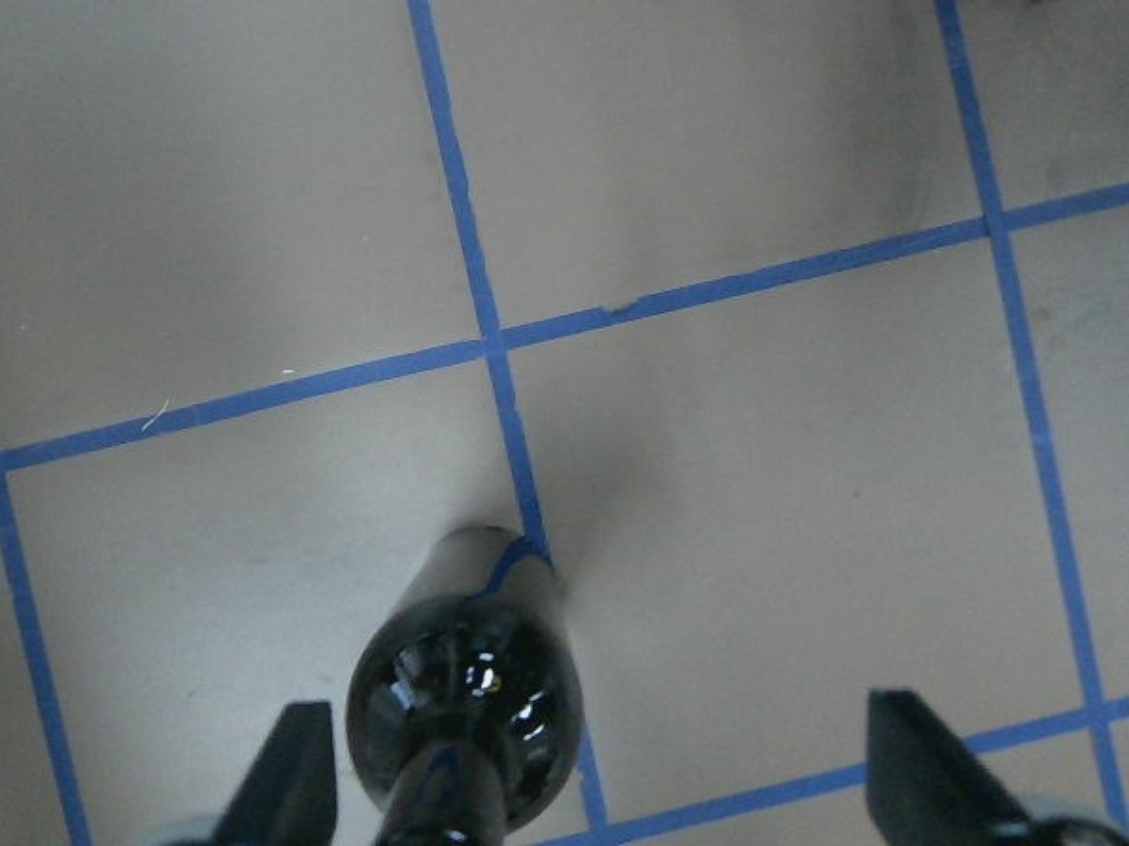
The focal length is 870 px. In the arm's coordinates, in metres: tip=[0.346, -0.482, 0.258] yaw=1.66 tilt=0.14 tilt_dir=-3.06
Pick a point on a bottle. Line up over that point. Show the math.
Bottle: pixel (463, 705)
Spot straight below the gripper: (557, 541)
Offset right in the image ≈ -0.030 m
Offset up in the image ≈ -0.022 m
Image right, in the arm's axes = (cos(yaw), sin(yaw)) = (cos(1.66), sin(1.66)) = (-0.089, 0.996)
Image up, in the arm's axes = (-sin(yaw), cos(yaw)) = (-0.996, -0.089)
Move = offset right × image right + offset up × image up = -0.030 × (-0.089, 0.996) + (-0.022) × (-0.996, -0.089) = (0.025, -0.028) m
Goal = tip + move = (0.346, -0.482) + (0.025, -0.028) = (0.371, -0.510) m
Distance to move = √(0.025² + (-0.028)²) = 0.038 m
Lined up already (within 0.02 m)? 0.038 ≥ 0.02, so no
